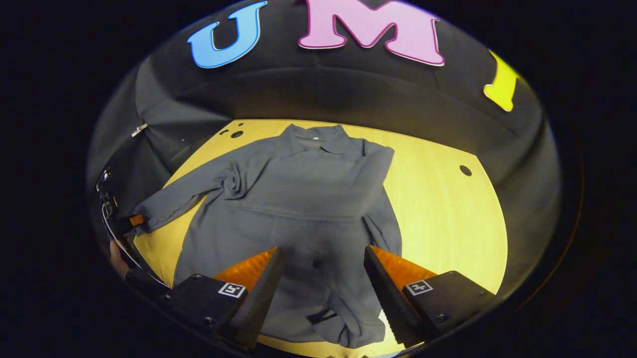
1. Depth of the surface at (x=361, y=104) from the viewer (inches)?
About 16.7 in
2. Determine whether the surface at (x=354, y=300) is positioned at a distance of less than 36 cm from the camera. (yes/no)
Yes
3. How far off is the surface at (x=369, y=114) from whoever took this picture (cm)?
About 45.7 cm
